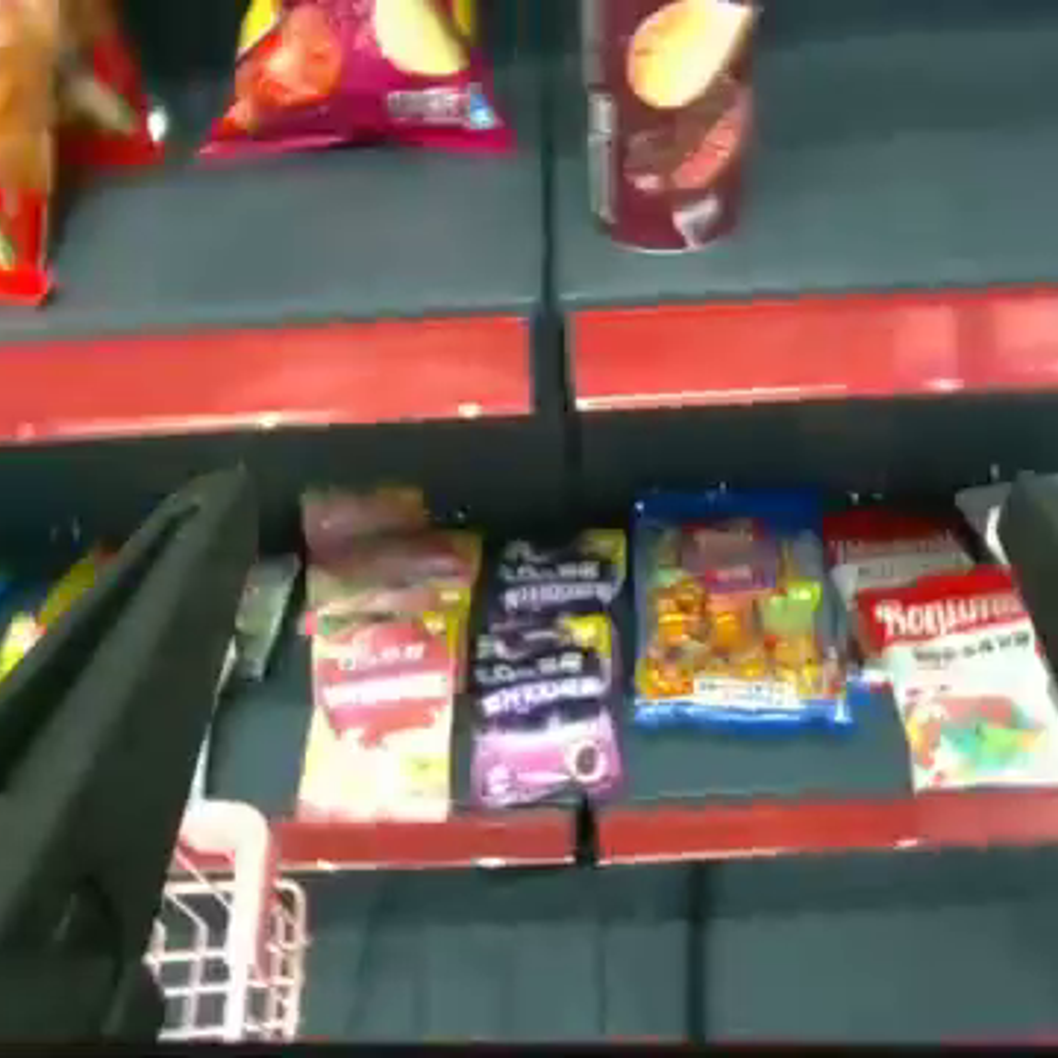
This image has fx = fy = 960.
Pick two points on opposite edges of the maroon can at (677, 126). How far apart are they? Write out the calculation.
Actual size ≈ 6.5 cm
Endpoints: (589, 126), (750, 126)
Size in the image = 750 - 589 = 161 px
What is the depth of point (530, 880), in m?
1.04
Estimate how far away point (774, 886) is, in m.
1.03
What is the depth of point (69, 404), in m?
0.40
